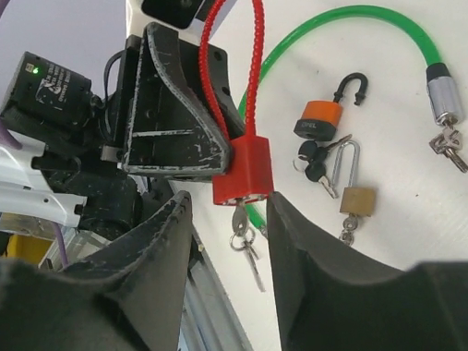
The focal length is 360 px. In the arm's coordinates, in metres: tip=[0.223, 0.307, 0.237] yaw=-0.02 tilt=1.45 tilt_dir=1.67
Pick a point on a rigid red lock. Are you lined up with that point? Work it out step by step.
Rigid red lock: at (246, 183)
Going straight down, the gripper lands at: (426, 276)
Offset right in the picture ≈ -0.006 m
Offset up in the picture ≈ 0.015 m
Picture right, in the arm's axes = (cos(yaw), sin(yaw)) = (cos(-0.02), sin(-0.02)) = (1.000, -0.020)
Picture up, in the arm's axes = (-sin(yaw), cos(yaw)) = (0.020, 1.000)
Move = offset right × picture right + offset up × picture up = -0.006 × (1.000, -0.020) + 0.015 × (0.020, 1.000) = (-0.006, 0.015) m
New position = tip + move = (0.223, 0.307) + (-0.006, 0.015) = (0.217, 0.322) m
Length of the move = √((-0.006)² + 0.015²) = 0.016 m
Lined up (within 0.02 m)? 0.016 < 0.02, so yes
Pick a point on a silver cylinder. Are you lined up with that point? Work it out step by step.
Silver cylinder: at (444, 95)
Going straight down, the gripper lands at: (426, 276)
Offset right in the picture ≈ 0.058 m
Offset up in the picture ≈ 0.137 m
Picture right, in the arm's axes = (cos(yaw), sin(yaw)) = (cos(-0.02), sin(-0.02)) = (1.000, -0.020)
Picture up, in the arm's axes = (-sin(yaw), cos(yaw)) = (0.020, 1.000)
Move = offset right × picture right + offset up × picture up = 0.058 × (1.000, -0.020) + 0.137 × (0.020, 1.000) = (0.061, 0.136) m
New position = tip + move = (0.223, 0.307) + (0.061, 0.136) = (0.284, 0.443) m
Length of the move = √(0.061² + 0.136²) = 0.149 m
Lined up (within 0.02 m)? 0.149 ≥ 0.02, so no
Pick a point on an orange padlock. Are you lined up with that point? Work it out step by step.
Orange padlock: at (318, 121)
Going straight down, the gripper lands at: (426, 276)
Offset right in the picture ≈ -0.061 m
Offset up in the picture ≈ 0.168 m
Picture right, in the arm's axes = (cos(yaw), sin(yaw)) = (cos(-0.02), sin(-0.02)) = (1.000, -0.020)
Picture up, in the arm's axes = (-sin(yaw), cos(yaw)) = (0.020, 1.000)
Move = offset right × picture right + offset up × picture up = -0.061 × (1.000, -0.020) + 0.168 × (0.020, 1.000) = (-0.058, 0.169) m
New position = tip + move = (0.223, 0.307) + (-0.058, 0.169) = (0.165, 0.476) m
Length of the move = √((-0.058)² + 0.169²) = 0.179 m
Lined up (within 0.02 m)? 0.179 ≥ 0.02, so no
